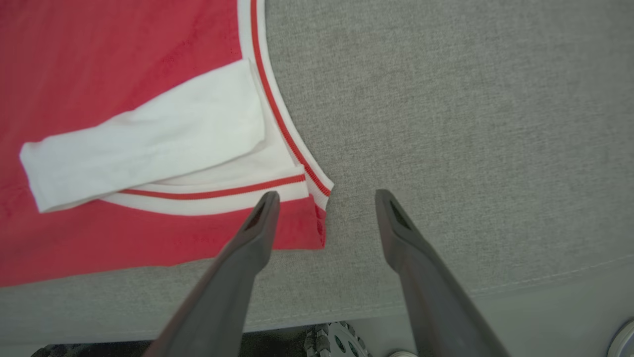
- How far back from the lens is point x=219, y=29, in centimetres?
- approximately 13.4 centimetres
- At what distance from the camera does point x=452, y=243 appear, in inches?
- approximately 5.2 inches
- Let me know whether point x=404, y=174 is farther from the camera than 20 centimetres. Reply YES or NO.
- NO
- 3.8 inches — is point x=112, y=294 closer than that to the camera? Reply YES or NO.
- NO
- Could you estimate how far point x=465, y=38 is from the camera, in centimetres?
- approximately 12.9 centimetres
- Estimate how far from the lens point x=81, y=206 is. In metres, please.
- approximately 0.140 metres
